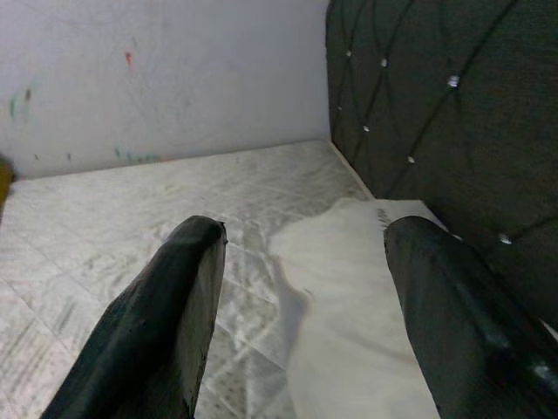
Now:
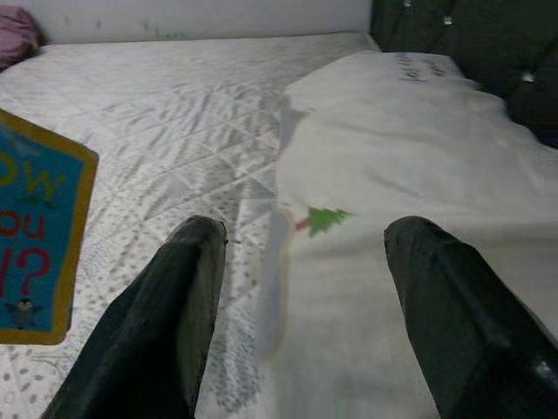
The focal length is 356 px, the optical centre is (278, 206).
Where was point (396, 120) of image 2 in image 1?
[400, 329]
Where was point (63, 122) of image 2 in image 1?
[40, 290]
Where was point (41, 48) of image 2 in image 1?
[10, 186]
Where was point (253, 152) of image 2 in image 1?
[246, 309]
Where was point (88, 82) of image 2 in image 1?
[63, 229]
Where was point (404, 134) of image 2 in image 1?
hidden
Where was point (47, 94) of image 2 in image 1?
[20, 251]
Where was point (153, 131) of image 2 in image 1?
hidden
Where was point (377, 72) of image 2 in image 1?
[365, 248]
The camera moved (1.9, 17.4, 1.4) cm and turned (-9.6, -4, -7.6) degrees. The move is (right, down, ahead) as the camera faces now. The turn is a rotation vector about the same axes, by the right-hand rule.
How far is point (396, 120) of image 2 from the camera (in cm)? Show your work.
Match in image 1: (400, 329)
Lens distortion: small
Corrected for the turn = (400, 329) rotated by (9.6, 4, 7.6) degrees = (409, 284)
Shift in y = 284 - 120 = 164 px
Pixels from centre = 284 - 206 = 78 px
Depth = (focal length * move down - pixels from centre * move ahead) / shift = (356 * 17.4 - 78 * 1.4) / 164 = (6194.4 - 109.2) / 164 = 6085.2 / 164 = 37.1 cm
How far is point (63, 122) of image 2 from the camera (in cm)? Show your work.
Match in image 1: (40, 290)
Lens distortion: small
Corrected for the turn = (40, 290) rotated by (9.6, 4, 7.6) degrees = (74, 198)
Shift in y = 198 - 122 = 76 px
Pixels from centre = 198 - 206 = -8 px
Depth = (focal length * move down - pixels from centre * move ahead) / shift = (356 * 17.4 - (-8) * 1.4) / 76 = (6194.4 - (-11.2)) / 76 = 6205.6 / 76 = 81.7 cm
